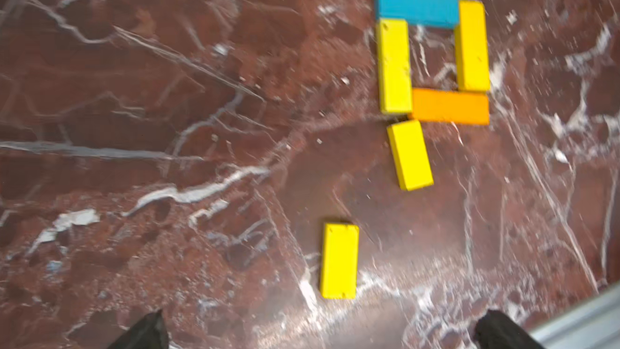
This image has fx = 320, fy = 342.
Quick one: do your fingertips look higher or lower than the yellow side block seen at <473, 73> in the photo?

In the photo, the fingertips appear lower than the yellow side block seen at <473, 73>.

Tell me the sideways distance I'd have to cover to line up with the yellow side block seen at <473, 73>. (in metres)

0.160m right.

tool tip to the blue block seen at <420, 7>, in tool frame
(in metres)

I'd say 0.102m right, 0.063m up and 0.296m forward.

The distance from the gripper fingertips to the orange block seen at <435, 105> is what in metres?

Around 0.272m, I'd say.

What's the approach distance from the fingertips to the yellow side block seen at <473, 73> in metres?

About 0.270m along the axis.

